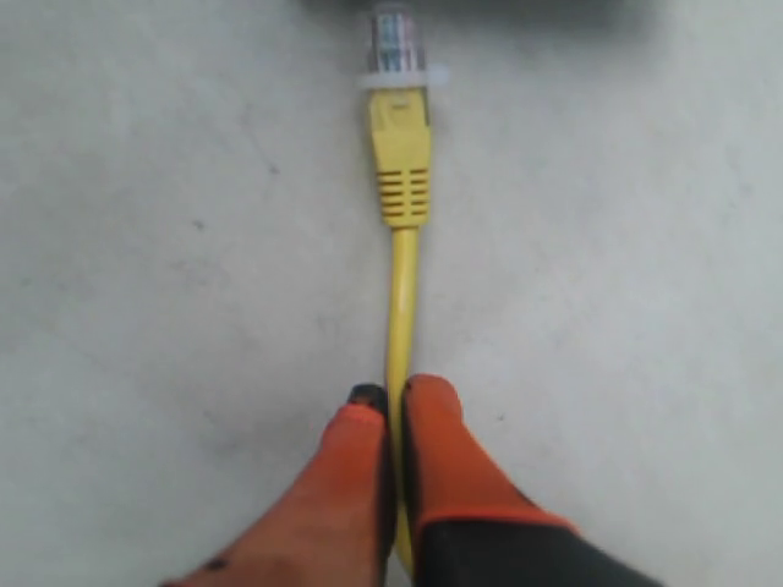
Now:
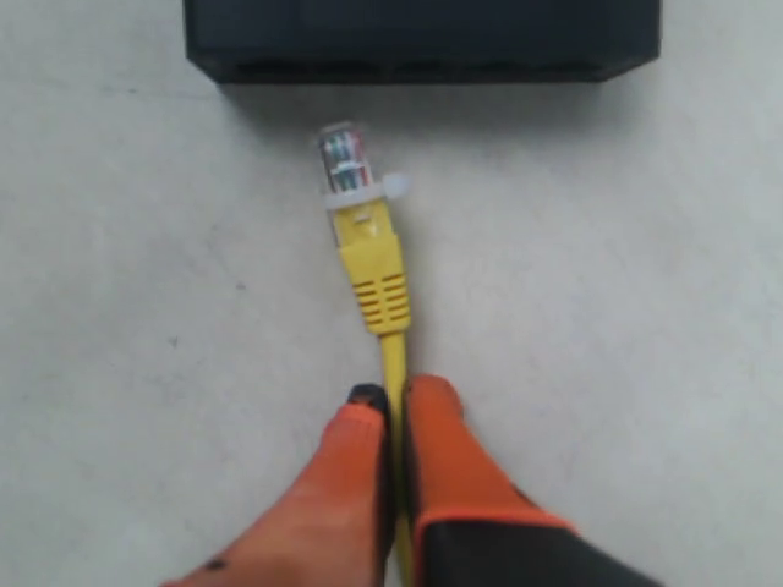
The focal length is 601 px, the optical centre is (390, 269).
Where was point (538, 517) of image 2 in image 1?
on the gripper
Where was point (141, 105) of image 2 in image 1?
out of view
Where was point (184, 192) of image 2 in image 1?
[214, 59]
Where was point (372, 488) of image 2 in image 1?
on the gripper
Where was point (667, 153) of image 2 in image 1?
[673, 65]
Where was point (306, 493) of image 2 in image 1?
on the gripper
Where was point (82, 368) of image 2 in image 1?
[92, 250]
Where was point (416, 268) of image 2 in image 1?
[447, 161]
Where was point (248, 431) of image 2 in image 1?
[273, 320]
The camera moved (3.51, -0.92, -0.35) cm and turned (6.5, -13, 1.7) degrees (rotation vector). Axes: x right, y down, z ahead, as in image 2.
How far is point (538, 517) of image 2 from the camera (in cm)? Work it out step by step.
Same point in image 1: it moves with the camera, so can't triangulate
Estimated depth ≈ 7.3 cm
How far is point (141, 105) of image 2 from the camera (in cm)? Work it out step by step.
Same point in image 1: out of view, so can't triangulate
Estimated depth ≈ 12.0 cm
